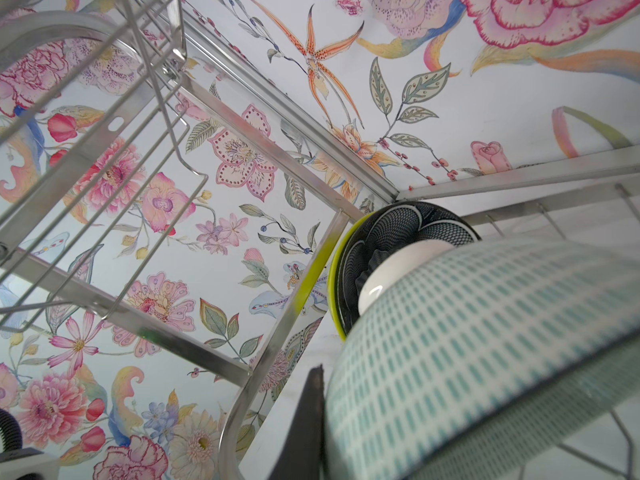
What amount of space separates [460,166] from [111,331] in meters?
0.68

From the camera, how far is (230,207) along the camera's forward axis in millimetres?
562

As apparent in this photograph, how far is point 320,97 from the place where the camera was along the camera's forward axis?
1.560ft

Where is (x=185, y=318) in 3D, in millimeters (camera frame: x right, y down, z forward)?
(-268, 146, 559)

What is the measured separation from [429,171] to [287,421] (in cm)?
46.4

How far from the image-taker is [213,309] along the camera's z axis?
56.9 cm

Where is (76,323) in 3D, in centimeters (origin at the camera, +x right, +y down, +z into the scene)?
(-44.3, 14.2, 51.8)

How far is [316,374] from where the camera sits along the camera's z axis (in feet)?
0.29

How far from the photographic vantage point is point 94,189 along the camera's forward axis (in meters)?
0.51

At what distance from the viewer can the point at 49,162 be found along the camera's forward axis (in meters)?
0.49

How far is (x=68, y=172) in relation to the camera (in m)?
0.18

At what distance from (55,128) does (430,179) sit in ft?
2.21

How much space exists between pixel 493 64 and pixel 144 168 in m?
0.57

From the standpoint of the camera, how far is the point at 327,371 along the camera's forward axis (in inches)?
16.98

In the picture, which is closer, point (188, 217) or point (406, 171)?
point (406, 171)

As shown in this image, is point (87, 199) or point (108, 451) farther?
point (108, 451)

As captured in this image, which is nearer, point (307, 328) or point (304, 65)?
point (304, 65)

